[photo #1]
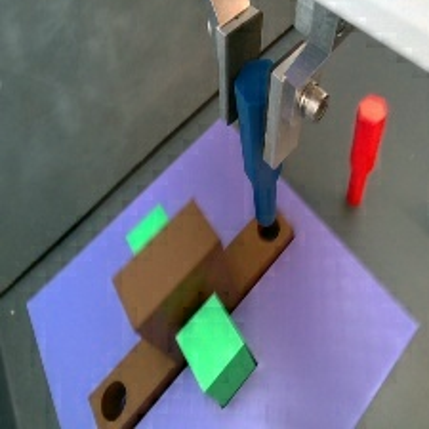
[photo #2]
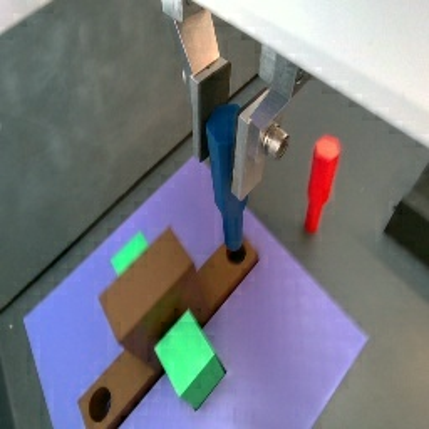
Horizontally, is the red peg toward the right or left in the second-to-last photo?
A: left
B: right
B
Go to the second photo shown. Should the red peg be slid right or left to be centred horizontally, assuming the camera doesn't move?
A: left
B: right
A
